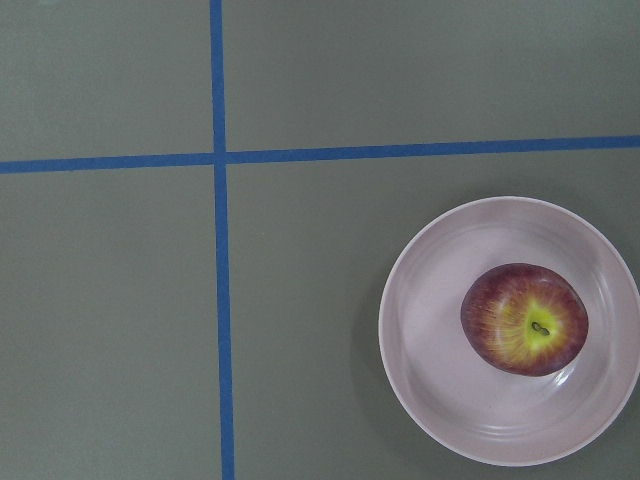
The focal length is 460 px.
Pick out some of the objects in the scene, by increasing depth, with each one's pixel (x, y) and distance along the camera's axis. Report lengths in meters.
- red apple: [525, 319], 0.305 m
- pink plate: [481, 412], 0.365 m

